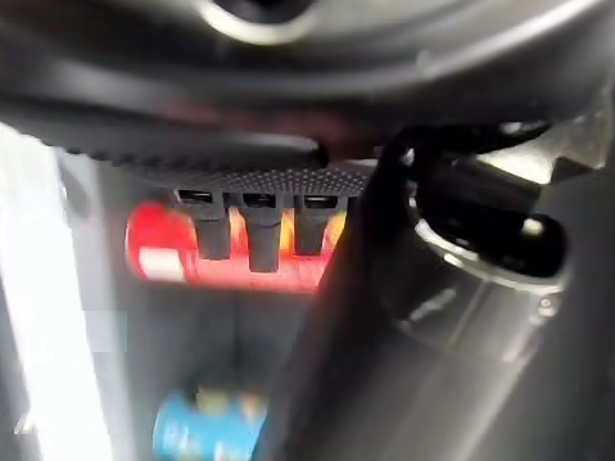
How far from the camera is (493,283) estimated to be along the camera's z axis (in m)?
0.063

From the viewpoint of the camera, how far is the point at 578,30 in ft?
0.170

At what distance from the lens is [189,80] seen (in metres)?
0.055

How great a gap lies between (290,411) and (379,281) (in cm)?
4.6

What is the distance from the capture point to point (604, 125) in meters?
0.077

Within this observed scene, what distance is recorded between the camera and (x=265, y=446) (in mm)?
102

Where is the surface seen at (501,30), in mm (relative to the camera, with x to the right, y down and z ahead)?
(24, -25, 51)

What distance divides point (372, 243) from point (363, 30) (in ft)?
0.118

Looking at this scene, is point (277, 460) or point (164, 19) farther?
point (277, 460)

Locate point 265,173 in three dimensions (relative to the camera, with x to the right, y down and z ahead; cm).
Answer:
(-0.9, -1.1, 8.1)

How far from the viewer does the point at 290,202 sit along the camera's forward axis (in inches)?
4.86

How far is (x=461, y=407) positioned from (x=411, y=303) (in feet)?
0.080

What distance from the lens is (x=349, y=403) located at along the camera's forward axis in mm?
81

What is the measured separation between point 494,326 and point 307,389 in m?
0.046

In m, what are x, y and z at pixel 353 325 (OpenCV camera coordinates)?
(0.010, 0.020, 0.079)

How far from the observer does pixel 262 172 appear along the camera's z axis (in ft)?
0.265

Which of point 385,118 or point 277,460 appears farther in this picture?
point 277,460

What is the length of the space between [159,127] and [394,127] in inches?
1.40

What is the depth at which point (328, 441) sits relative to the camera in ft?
0.278
